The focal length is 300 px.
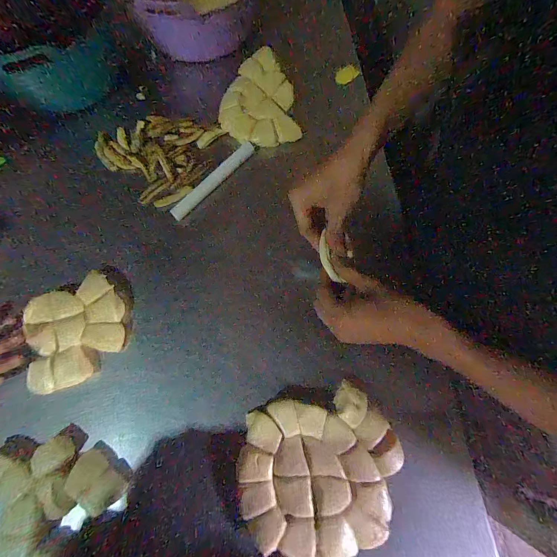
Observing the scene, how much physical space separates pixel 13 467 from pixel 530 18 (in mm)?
704

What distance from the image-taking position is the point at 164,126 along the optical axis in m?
0.545

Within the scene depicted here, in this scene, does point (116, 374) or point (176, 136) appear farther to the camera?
point (176, 136)

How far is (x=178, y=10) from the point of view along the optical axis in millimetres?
474

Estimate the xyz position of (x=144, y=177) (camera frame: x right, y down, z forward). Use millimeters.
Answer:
(-232, -176, 520)

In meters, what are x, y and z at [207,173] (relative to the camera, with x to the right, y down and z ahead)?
(-0.125, -0.186, 0.527)

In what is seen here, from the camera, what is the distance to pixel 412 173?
1.028 ft

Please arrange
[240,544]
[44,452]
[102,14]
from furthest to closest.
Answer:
[102,14]
[44,452]
[240,544]

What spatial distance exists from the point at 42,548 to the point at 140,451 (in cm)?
14.6

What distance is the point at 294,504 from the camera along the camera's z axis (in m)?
0.373

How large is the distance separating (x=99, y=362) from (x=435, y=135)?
51.3cm

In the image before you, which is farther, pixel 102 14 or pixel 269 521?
pixel 102 14

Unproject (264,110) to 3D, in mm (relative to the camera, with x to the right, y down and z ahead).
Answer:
(-25, -303, 541)

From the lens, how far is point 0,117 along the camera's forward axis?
0.492 m

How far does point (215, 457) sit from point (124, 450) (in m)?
0.127

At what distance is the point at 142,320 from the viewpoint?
458 millimetres

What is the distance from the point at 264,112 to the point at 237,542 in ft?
2.105

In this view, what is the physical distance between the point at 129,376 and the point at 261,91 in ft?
1.751

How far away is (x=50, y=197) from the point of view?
1.613 ft

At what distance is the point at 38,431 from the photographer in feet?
1.350

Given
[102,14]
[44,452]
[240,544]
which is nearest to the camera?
[240,544]

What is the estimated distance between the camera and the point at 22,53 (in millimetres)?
457
